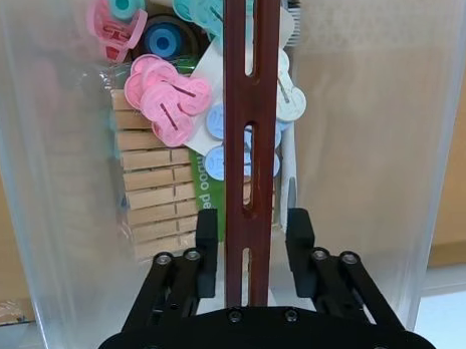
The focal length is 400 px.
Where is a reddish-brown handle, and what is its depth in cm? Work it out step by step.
Position in the image: (249, 95)
Edges: (225, 123), (274, 123)
Size in pixels = 274 - 225 = 49 px
True size ~ 1.9 cm
Depth = focal length * true size / size in pixels = 400 * 1.9 / 49 = 15.5 cm
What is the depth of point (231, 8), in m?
0.14
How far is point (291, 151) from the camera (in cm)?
31.6
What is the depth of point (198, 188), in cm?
30.2
